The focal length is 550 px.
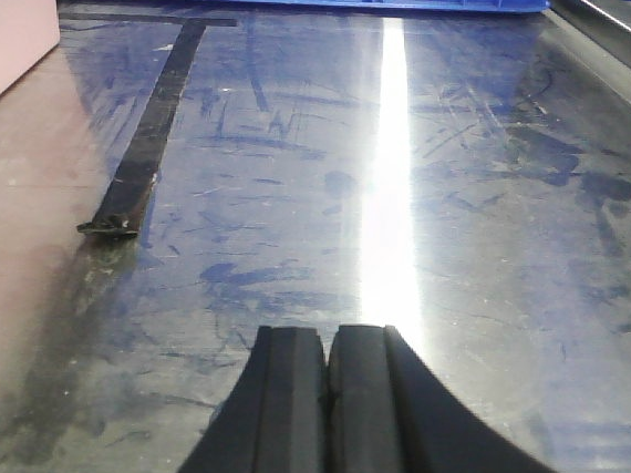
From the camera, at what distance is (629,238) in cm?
24.2

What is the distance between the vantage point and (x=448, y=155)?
291 millimetres

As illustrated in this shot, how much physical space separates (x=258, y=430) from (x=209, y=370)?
98 mm

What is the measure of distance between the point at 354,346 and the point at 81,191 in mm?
193

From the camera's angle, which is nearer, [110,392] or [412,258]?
[110,392]

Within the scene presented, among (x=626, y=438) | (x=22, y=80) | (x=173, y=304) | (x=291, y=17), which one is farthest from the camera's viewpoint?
(x=291, y=17)

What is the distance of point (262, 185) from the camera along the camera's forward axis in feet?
0.86

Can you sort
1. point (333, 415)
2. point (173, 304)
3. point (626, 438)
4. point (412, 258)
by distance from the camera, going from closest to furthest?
point (333, 415) → point (626, 438) → point (173, 304) → point (412, 258)

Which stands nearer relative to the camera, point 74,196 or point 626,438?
point 626,438

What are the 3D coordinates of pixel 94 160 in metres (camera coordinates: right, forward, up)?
(-0.108, 0.271, 0.038)

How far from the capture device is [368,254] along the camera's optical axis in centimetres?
22.5

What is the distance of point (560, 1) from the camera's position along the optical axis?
46.7cm

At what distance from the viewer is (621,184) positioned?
0.907 feet

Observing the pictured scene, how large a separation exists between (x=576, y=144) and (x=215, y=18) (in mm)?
284

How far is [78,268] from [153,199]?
4.8 centimetres

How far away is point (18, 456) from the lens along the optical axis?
13.8 cm

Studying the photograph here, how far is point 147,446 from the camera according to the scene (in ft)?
0.47

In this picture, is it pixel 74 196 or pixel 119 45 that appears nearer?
pixel 74 196

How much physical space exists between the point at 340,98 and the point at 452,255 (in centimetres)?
15.3

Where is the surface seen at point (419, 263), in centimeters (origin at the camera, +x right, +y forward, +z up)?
(4.2, 22.1, -1.1)

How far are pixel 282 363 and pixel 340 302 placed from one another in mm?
109

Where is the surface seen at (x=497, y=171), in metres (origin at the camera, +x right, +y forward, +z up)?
(0.094, 0.280, 0.034)

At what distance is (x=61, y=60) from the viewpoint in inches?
13.95
